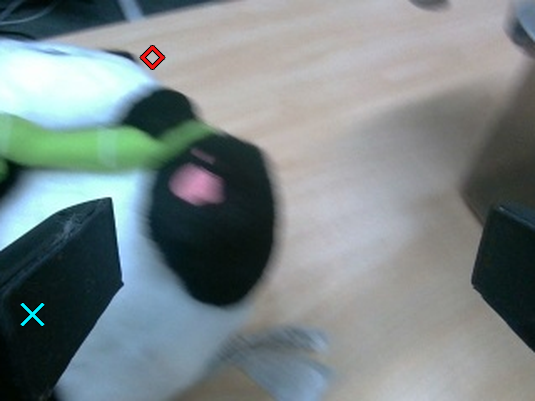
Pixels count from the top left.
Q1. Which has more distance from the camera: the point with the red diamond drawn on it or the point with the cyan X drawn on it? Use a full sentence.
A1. When the point with the cyan X drawn on it and the point with the red diamond drawn on it are compared by camera distance, the farther is the point with the red diamond drawn on it.

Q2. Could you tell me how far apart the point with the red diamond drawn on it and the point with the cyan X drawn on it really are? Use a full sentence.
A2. A string stretched from the point with the red diamond drawn on it to the point with the cyan X drawn on it would measure 342 millimeters.

